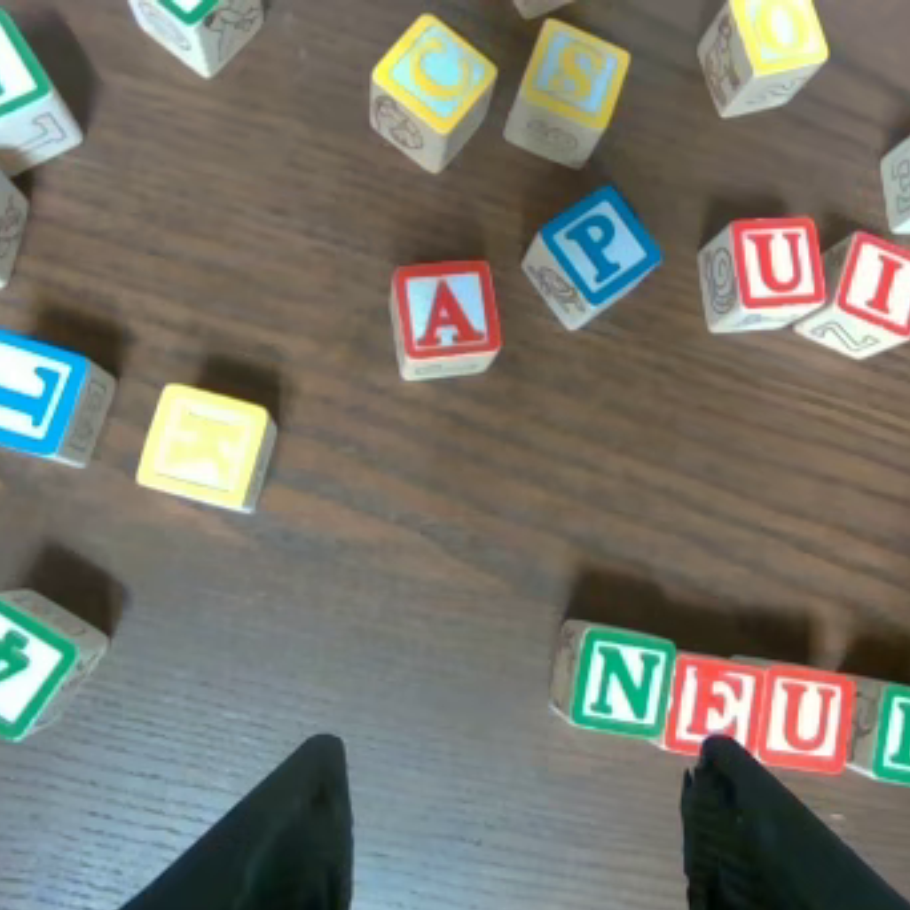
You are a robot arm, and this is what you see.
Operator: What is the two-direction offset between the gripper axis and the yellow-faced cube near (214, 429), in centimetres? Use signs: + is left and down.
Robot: +8.5, +2.3
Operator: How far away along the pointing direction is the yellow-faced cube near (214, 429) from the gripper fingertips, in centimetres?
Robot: 15.6
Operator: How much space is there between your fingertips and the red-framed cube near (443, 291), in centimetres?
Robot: 19.1
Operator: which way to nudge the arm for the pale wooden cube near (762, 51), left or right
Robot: right
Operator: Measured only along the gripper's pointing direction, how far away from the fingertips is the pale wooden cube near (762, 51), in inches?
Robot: 9.9
